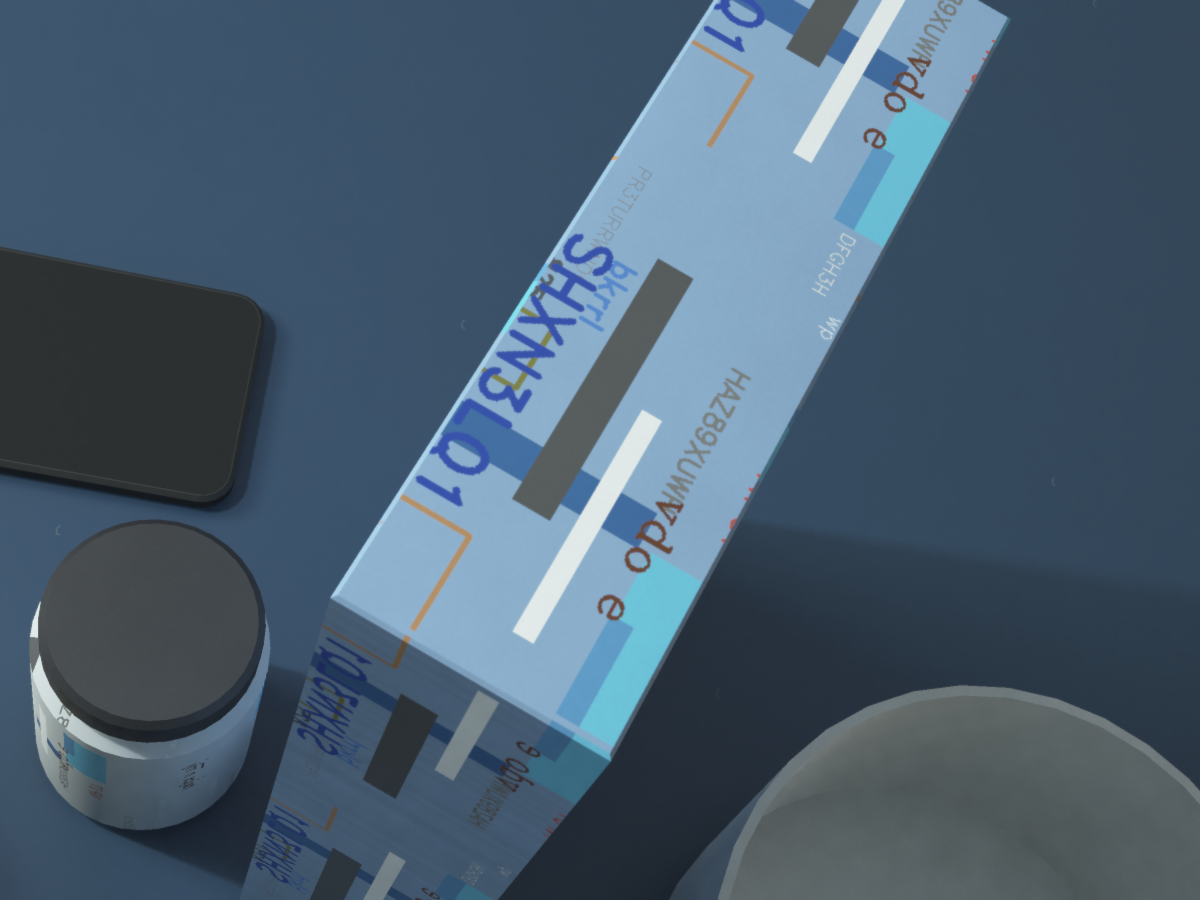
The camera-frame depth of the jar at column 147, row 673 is 54 cm.
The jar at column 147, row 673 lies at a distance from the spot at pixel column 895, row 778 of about 25 cm.
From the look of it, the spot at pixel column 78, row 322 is 67 cm from the camera.
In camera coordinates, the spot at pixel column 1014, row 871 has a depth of 67 cm.
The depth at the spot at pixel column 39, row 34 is 72 cm.
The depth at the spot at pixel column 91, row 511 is 66 cm.
